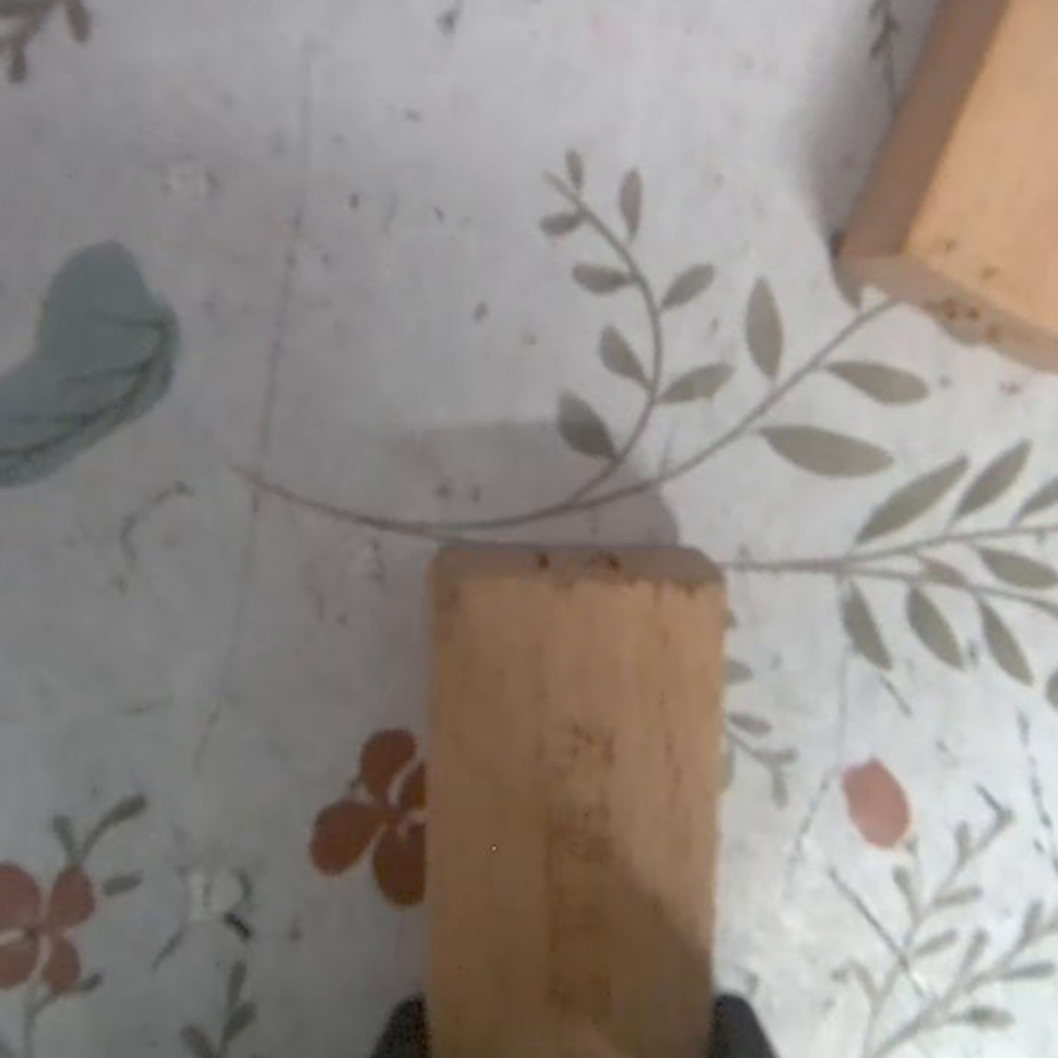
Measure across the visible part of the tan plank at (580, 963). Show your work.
Physical size ~ 2.4 cm
Opposite edges: (430, 962), (710, 965)
Apparent size = sqrt((710 - 430)**2 + (965 - 962)**2) = 280 px
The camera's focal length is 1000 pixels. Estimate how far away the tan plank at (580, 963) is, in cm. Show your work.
Depth = focal length * physical size / apparent size = 1000 * 2.4 / 280 = 8.6 cm
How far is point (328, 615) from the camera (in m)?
0.094
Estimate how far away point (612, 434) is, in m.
0.096
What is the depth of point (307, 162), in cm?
8.9
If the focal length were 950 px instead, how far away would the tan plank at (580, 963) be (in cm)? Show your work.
Depth = focal length * physical size / apparent size = 950 * 2.4 / 280 = 8.1 cm
